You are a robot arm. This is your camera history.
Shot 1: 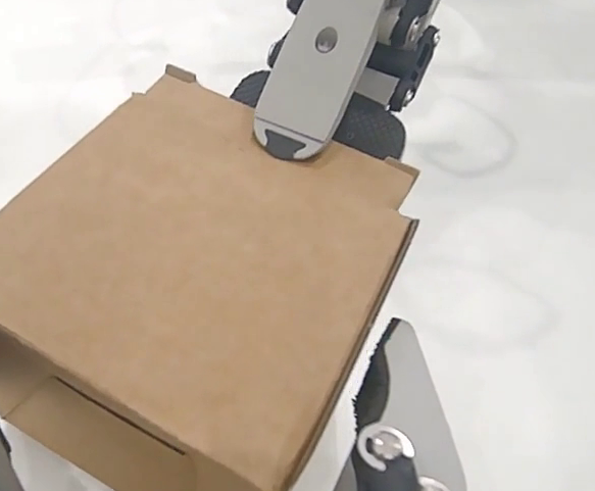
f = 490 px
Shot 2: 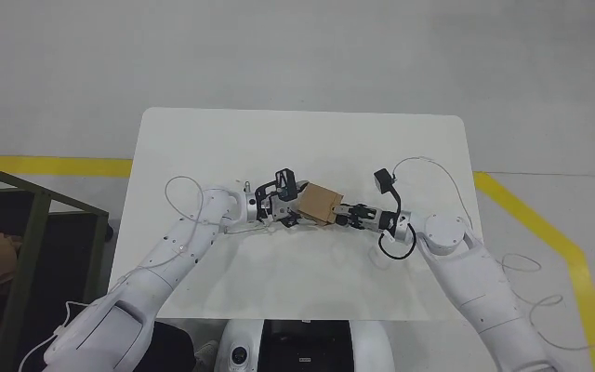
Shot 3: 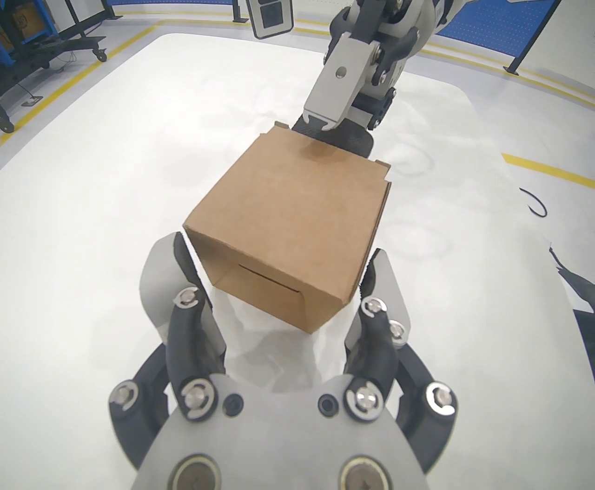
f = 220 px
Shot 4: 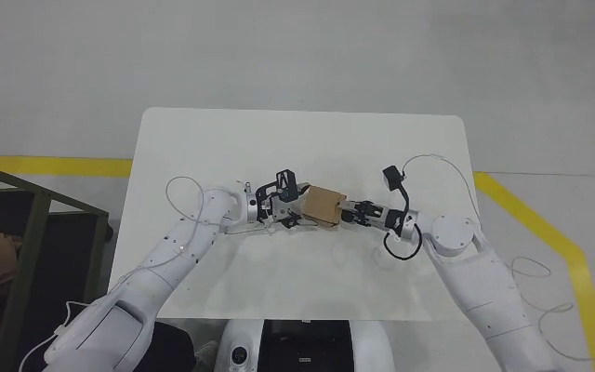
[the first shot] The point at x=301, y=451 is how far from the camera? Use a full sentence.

The point at x=301, y=451 has a depth from the camera of 3 inches.

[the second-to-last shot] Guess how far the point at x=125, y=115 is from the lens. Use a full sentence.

Relative to the camera, the point at x=125, y=115 sits at a depth of 10 inches.

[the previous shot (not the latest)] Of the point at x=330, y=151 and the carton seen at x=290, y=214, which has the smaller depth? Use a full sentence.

The nearer to the camera, of the point at x=330, y=151 and the carton seen at x=290, y=214, is the carton seen at x=290, y=214.

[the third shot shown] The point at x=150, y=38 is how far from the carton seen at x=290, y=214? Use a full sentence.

The point at x=150, y=38 lies at a distance from the carton seen at x=290, y=214 of about 116 inches.

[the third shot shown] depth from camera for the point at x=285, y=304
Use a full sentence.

The range from the camera to the point at x=285, y=304 is 5 inches.

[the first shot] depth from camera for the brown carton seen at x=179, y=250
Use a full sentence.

From where the picture was taken, the brown carton seen at x=179, y=250 is about 4 inches away.

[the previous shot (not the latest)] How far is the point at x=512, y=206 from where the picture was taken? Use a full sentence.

The point at x=512, y=206 sits 9 inches from the camera.

